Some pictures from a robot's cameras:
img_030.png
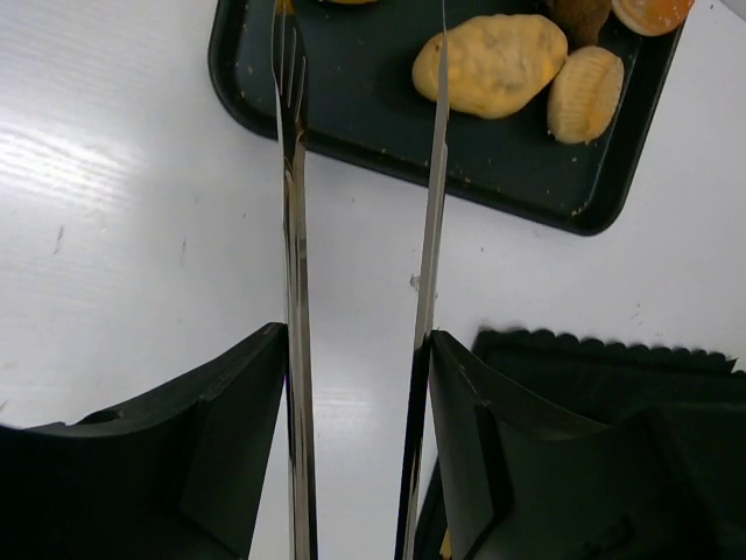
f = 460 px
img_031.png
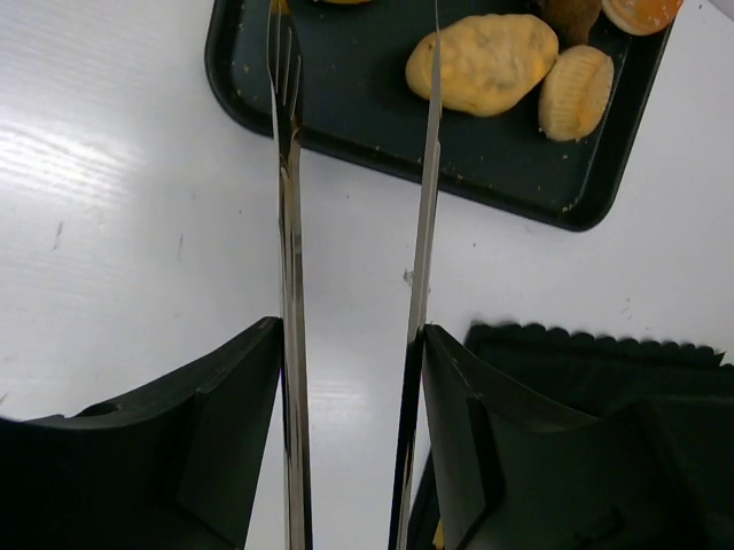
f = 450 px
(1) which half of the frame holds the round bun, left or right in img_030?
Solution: right
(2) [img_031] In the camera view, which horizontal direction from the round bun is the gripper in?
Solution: left
